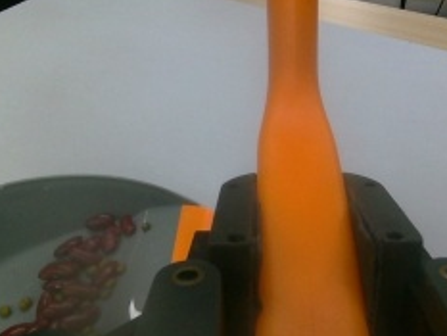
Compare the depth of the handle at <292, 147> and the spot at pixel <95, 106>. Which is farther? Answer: The spot at pixel <95, 106>.
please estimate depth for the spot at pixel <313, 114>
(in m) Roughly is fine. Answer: About 0.14 m.
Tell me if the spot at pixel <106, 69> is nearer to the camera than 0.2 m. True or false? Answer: False.
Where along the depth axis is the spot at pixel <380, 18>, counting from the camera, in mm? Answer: About 406 mm.
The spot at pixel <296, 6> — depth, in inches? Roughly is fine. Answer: About 6 in.
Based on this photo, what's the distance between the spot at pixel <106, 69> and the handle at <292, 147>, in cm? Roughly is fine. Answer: About 27 cm.
